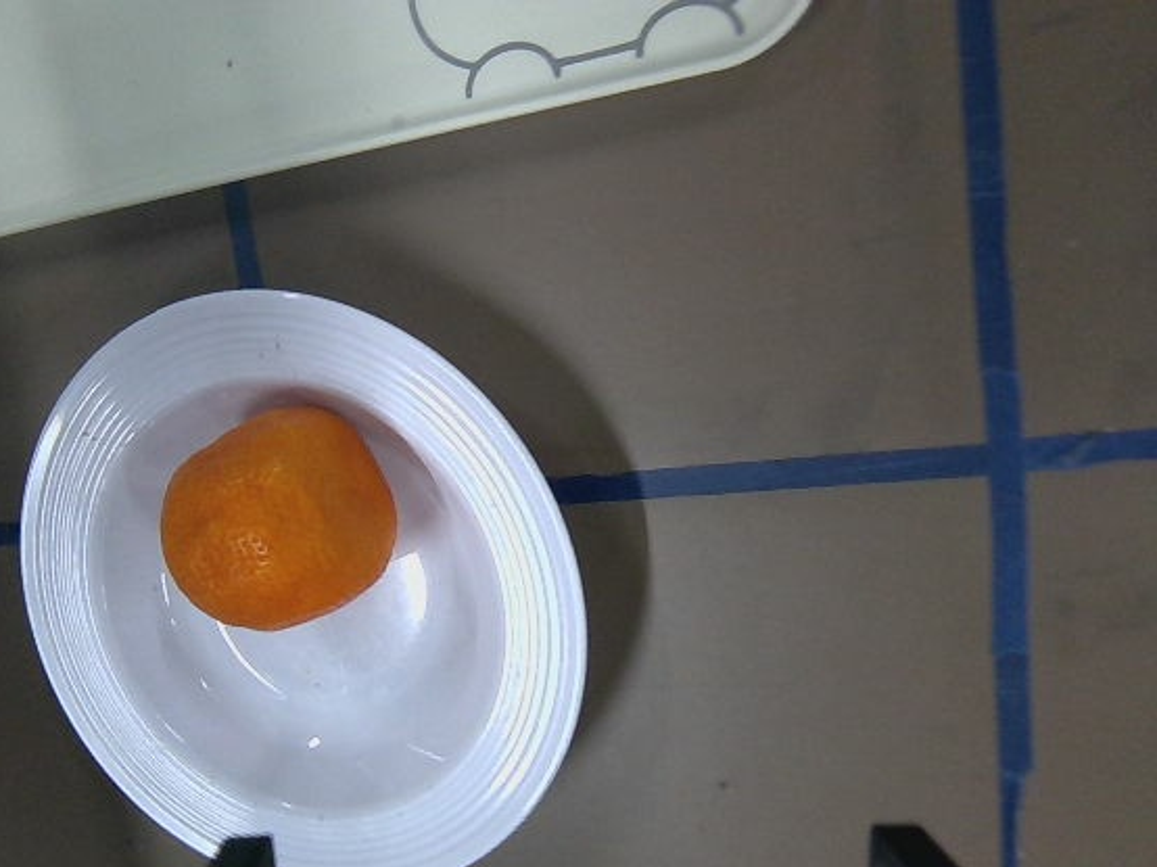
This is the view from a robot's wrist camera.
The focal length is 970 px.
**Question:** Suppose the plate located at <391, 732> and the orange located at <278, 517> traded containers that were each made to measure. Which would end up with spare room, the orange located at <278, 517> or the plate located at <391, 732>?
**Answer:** The orange.

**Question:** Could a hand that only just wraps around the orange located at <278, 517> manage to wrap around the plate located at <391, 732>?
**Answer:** No.

